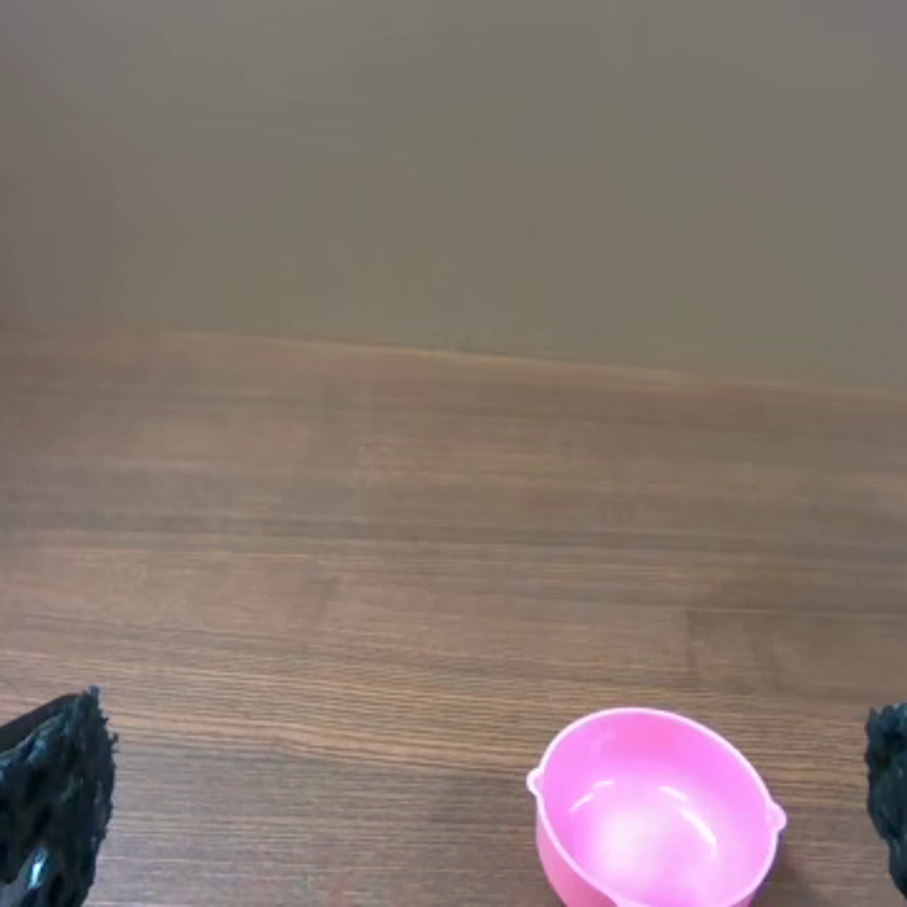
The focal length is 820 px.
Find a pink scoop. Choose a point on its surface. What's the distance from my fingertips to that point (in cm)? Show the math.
Where the fingertips would meet: at (503, 744), depth ≈ 9.5 cm
Pink scoop: at (663, 820), depth ≈ 27.6 cm
Forward = object depth − fingertip depth = 27.6 − 9.5 = 18.1 cm
Right of the fingertips ≈ 5.3 cm
Down from the fingertips ≈ 9.0 cm
Straight-line distance = √(forward² + right² + down²) = √(18.1² + 5.3² + 9.0²) = 20.9 cm
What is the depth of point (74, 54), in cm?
51.7
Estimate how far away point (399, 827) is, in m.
0.269
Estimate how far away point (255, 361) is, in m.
0.570
